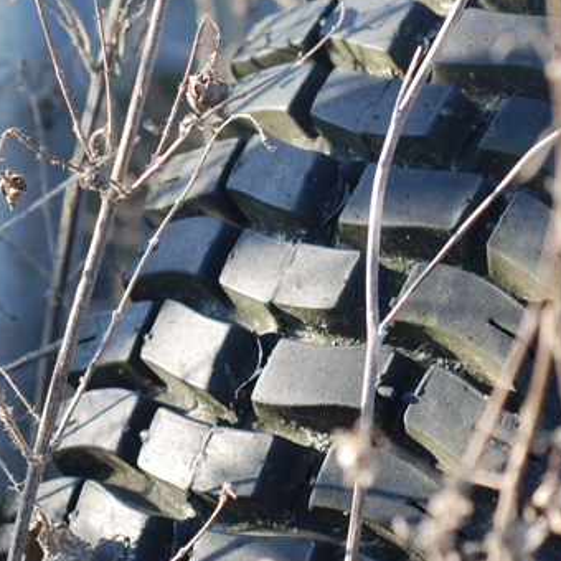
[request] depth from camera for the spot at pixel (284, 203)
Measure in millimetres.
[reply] approx. 647 mm
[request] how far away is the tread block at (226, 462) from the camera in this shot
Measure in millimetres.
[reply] approx. 608 mm
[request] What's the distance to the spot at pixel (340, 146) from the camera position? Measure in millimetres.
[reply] approx. 666 mm
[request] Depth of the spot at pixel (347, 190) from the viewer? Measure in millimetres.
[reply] approx. 651 mm
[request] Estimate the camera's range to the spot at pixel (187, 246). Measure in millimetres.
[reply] approx. 662 mm
